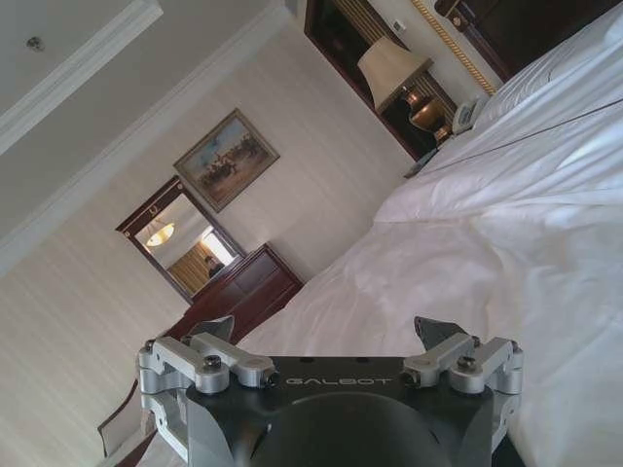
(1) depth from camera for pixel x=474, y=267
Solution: Around 0.60 meters.
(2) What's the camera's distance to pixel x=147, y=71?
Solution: Around 2.98 meters.
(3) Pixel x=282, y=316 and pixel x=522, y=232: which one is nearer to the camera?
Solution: Pixel x=522, y=232.
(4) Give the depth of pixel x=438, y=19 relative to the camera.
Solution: Around 2.02 meters.
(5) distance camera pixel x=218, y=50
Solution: Around 3.49 meters.
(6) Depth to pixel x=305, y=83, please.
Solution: Around 3.61 meters.
